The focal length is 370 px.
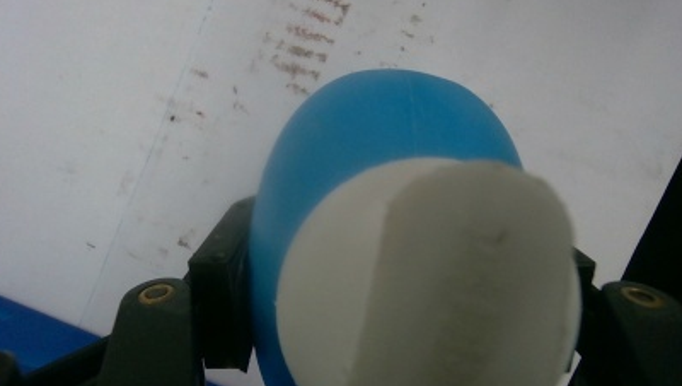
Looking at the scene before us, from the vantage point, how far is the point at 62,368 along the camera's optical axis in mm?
60

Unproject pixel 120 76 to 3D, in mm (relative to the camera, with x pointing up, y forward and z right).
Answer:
(71, 223, -134)

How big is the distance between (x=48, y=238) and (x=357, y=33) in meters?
0.229

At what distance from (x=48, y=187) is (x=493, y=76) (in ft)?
0.925

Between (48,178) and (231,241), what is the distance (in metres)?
0.215

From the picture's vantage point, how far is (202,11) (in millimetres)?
221

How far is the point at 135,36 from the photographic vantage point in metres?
0.222

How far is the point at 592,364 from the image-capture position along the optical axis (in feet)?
0.224

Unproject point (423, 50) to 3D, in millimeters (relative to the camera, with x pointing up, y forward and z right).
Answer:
(86, 224, 50)

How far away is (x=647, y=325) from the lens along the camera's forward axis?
0.062 metres

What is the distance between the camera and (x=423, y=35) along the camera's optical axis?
224 mm

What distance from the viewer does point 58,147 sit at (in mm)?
224

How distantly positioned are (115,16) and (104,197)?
0.361ft

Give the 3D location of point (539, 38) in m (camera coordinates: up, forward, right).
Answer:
(0.093, 0.224, 0.120)

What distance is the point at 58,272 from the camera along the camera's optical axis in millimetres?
228

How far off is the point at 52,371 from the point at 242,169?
172mm

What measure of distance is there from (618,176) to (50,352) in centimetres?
34.7

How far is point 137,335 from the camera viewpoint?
0.059 meters
